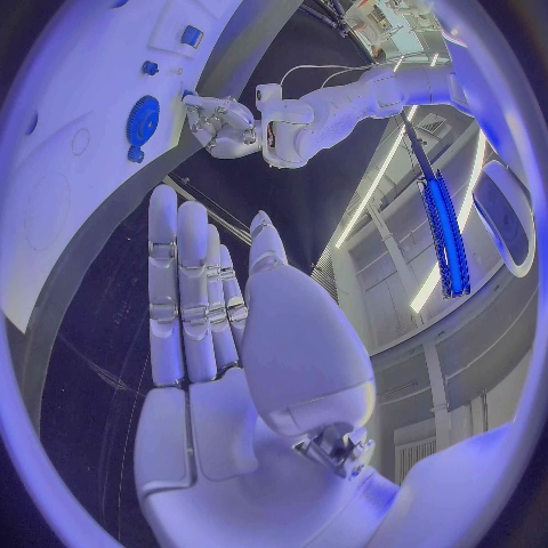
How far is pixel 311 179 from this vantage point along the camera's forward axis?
1.133 m

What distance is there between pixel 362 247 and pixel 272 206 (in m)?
2.362

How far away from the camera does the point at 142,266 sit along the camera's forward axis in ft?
1.970

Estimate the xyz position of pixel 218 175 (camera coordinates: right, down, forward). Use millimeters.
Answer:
(-368, -573, 1003)

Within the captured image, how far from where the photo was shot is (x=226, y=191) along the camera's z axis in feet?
3.469

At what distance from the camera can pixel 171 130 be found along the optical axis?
8.78 inches

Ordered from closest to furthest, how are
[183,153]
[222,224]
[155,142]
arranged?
1. [155,142]
2. [183,153]
3. [222,224]

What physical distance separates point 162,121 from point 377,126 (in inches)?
68.65

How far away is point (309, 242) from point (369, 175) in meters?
3.061

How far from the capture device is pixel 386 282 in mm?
2166

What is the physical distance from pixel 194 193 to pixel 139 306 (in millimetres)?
656

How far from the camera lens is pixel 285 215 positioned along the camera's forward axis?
1210mm

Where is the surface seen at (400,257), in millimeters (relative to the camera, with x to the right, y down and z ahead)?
(1912, -183, 1761)

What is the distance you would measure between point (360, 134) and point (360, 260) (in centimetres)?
202.9

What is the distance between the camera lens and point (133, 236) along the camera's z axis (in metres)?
0.593

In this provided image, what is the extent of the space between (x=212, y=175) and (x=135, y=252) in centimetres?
70.1

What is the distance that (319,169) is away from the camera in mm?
1108

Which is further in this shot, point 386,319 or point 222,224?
point 386,319

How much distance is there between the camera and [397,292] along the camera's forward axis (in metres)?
1.986

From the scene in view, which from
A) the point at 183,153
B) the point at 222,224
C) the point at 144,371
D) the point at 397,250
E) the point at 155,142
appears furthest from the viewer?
the point at 397,250

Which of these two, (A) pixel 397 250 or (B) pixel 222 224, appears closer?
(B) pixel 222 224

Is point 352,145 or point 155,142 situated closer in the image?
point 155,142

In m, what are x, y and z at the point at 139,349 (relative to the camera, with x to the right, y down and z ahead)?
(-0.561, 0.268, 0.496)
